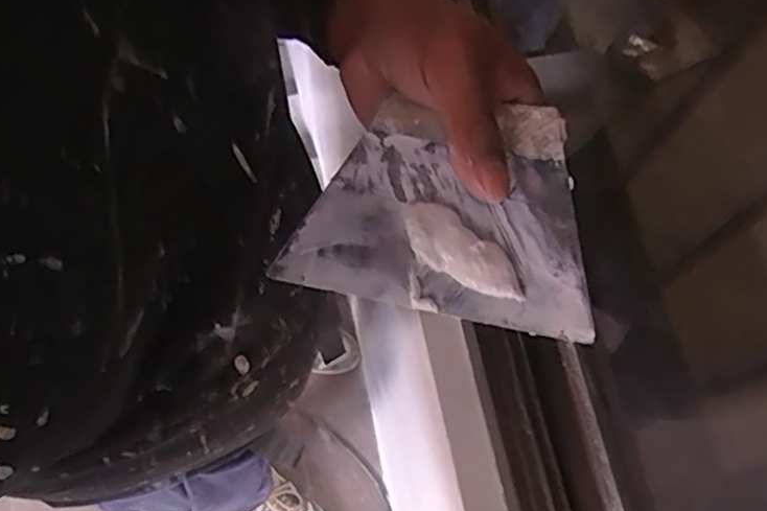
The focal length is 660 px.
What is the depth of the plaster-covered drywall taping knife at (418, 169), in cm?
29.4
